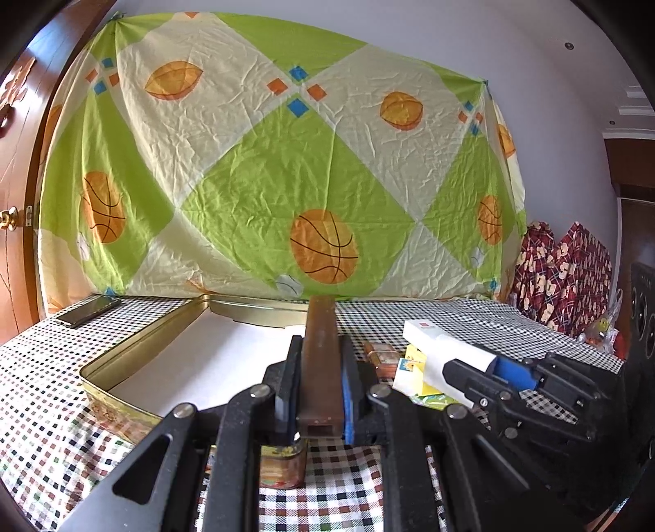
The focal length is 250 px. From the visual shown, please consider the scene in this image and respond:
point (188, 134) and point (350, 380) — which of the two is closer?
point (350, 380)

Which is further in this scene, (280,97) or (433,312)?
(433,312)

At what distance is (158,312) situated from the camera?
0.405 m

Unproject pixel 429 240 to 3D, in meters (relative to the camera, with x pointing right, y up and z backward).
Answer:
(0.281, 0.101, -0.598)

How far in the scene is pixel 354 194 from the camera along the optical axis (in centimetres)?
52.2

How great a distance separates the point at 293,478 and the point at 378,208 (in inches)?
21.00

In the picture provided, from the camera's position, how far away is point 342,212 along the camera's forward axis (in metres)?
0.523

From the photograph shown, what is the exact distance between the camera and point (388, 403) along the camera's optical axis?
0.071 m

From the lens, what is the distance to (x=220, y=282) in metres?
0.517

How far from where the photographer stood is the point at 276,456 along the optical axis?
0.380 feet

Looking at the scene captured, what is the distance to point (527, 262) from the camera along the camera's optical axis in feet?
2.322

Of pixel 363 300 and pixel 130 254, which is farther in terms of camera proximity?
pixel 363 300

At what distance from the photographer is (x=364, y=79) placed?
0.468m

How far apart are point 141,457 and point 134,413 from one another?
0.112m

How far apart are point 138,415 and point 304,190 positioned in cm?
47.4

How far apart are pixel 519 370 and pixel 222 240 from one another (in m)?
0.513

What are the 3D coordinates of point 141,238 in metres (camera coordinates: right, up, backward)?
(-0.379, 0.088, -0.429)

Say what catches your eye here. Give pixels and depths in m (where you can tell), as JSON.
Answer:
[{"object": "open gold tin", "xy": [139, 344], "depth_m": 0.221}, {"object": "dark phone", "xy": [88, 311]}, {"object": "brown wooden brush", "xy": [321, 389], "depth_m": 0.084}, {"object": "brown packet", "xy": [381, 354], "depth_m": 0.313}]
